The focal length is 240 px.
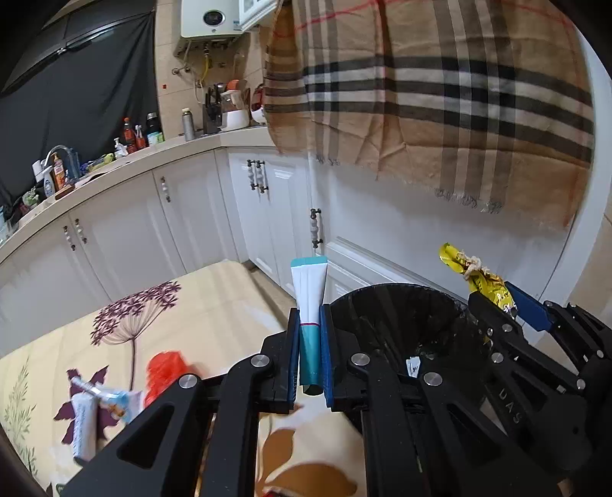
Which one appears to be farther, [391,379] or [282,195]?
[282,195]

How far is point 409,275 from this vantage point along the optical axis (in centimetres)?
47.3

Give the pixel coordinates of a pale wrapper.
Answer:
(89, 413)

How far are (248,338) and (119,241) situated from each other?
94.9 centimetres

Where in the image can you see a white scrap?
(414, 366)

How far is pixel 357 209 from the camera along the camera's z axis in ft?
1.687

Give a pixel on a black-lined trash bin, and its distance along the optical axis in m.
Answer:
[402,316], 0.388 m

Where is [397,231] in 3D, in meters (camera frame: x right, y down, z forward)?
(0.180, -0.052, 0.451)

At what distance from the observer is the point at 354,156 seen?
37.8 centimetres

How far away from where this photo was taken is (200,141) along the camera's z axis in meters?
0.837

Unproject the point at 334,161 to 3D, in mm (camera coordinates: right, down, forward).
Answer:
(49, -184, 424)

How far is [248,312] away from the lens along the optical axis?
25.4 centimetres

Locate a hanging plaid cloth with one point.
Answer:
(439, 95)

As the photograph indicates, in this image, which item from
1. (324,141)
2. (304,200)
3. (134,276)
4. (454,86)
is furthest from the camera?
(134,276)

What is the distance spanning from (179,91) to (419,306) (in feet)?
5.401

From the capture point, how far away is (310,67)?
35.4 centimetres

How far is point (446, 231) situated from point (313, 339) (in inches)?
14.19

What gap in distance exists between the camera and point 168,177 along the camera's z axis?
32.63 inches

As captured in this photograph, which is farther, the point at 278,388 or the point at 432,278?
the point at 432,278

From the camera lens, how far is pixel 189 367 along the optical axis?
0.635ft

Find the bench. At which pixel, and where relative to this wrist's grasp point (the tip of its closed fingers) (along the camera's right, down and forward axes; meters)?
(215, 301), offset (-0.116, 0.020, 0.141)

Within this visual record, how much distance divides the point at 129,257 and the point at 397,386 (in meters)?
1.134
